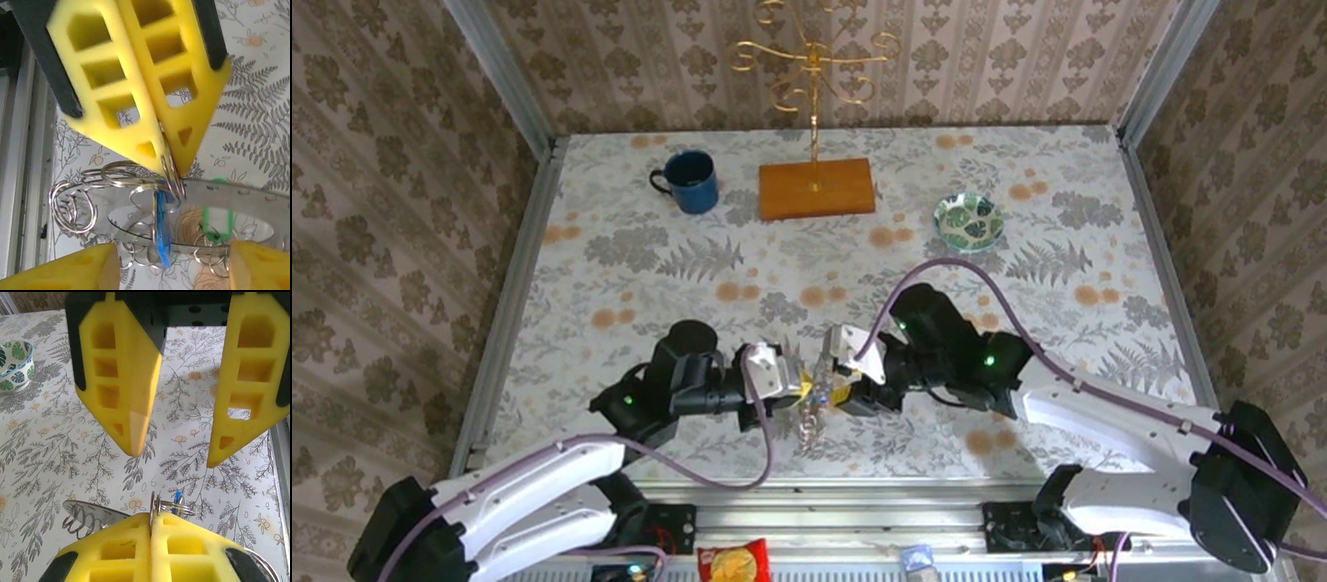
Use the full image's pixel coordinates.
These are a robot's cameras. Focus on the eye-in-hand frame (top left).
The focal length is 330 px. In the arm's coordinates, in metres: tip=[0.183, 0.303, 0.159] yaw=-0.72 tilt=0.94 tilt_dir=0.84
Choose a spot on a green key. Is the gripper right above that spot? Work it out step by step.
Green key: pixel (216, 218)
Going straight down, the gripper lands at: (168, 288)
Error right in the image ≈ 0.036 m
Error up in the image ≈ 0.047 m
Image right, in the arm's axes = (cos(yaw), sin(yaw)) = (cos(-0.72), sin(-0.72)) = (0.752, -0.659)
Image up, in the arm's axes = (-sin(yaw), cos(yaw)) = (0.659, 0.752)
Move = error right × image right + error up × image up = 0.036 × (0.752, -0.659) + 0.047 × (0.659, 0.752) = (0.058, 0.012) m
Target = tip + move = (0.183, 0.303) + (0.058, 0.012) = (0.241, 0.315) m
Length of the move = √(0.058² + 0.012²) = 0.059 m
Lined up (within 0.02 m)? 0.059 ≥ 0.02, so no
